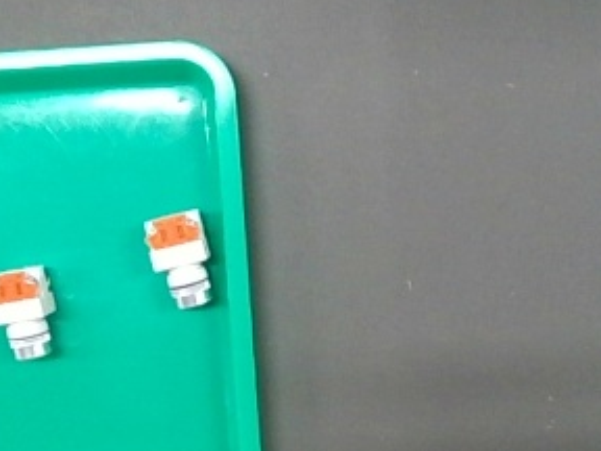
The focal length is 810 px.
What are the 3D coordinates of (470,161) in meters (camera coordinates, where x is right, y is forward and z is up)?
(0.118, 0.566, 0.043)

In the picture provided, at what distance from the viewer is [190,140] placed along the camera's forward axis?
0.57m

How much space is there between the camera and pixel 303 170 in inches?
22.40

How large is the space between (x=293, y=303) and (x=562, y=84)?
23.9 cm

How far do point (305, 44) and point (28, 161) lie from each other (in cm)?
21.0

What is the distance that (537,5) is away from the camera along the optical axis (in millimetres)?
558

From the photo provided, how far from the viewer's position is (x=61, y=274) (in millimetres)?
577

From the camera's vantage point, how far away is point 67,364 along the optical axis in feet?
1.91

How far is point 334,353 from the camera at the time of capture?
577 mm

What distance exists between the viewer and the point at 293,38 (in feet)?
1.85

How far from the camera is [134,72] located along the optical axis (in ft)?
1.82

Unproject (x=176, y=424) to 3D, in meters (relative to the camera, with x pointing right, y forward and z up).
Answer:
(-0.091, 0.582, -0.146)

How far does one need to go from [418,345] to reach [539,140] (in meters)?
0.17

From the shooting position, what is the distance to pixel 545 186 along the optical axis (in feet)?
1.86

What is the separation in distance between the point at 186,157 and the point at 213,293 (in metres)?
0.10

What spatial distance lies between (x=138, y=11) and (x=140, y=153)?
96 mm

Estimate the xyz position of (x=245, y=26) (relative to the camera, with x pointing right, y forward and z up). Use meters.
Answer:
(-0.038, 0.563, 0.135)

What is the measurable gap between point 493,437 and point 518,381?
45mm
